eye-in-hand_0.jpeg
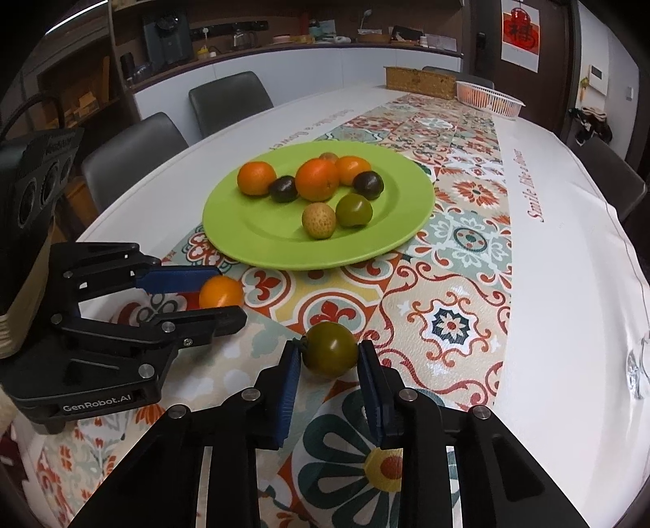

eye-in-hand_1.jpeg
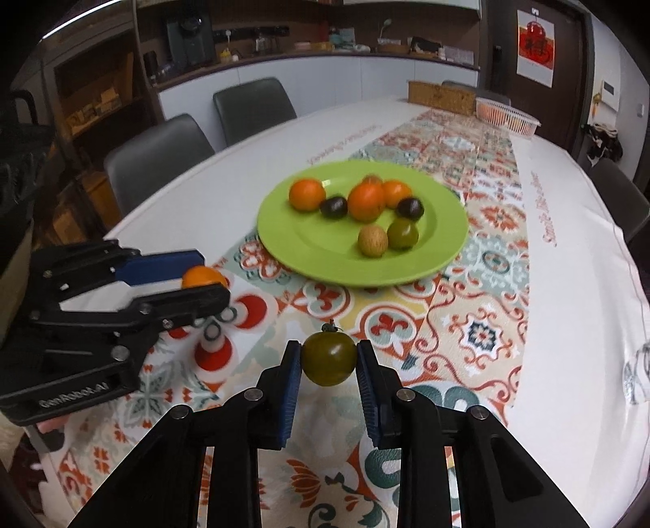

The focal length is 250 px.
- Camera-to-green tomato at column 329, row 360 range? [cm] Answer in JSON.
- {"answer_cm": 10.5}
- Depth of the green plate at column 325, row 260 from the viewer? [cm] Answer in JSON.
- {"answer_cm": 20.4}
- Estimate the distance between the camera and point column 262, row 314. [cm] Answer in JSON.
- {"answer_cm": 19.1}
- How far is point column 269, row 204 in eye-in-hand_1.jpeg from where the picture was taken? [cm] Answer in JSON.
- {"answer_cm": 25.7}
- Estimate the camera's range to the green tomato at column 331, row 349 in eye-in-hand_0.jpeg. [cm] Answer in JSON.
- {"answer_cm": 10.5}
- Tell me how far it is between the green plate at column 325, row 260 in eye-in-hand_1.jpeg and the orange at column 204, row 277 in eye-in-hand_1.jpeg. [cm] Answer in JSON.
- {"answer_cm": 10.3}
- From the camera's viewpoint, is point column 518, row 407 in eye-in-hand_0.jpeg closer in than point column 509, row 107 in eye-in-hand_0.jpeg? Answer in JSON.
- {"answer": true}
